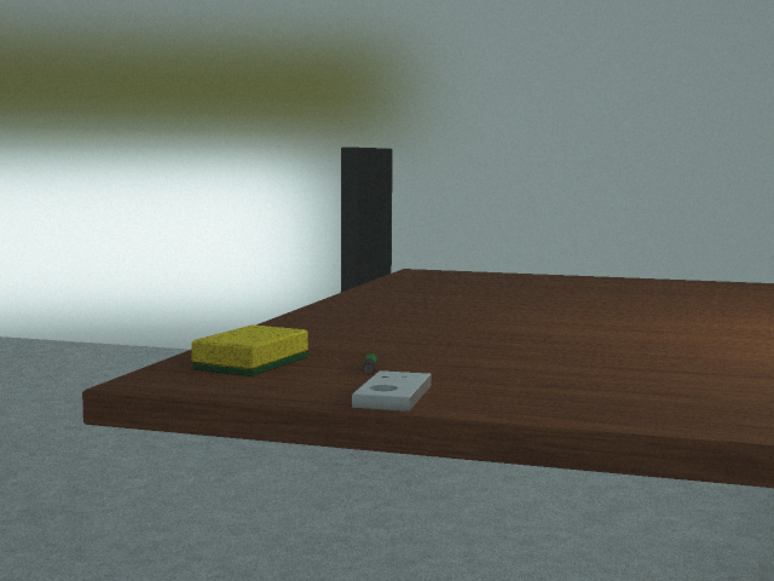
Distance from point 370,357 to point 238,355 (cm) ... 12.1 centimeters
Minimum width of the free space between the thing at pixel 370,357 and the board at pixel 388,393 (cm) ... 3.5 centimeters
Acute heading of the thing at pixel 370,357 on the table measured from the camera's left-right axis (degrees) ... 88 degrees
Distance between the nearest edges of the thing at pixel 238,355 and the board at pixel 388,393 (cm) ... 11.1 centimeters
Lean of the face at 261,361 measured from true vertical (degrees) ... 3 degrees
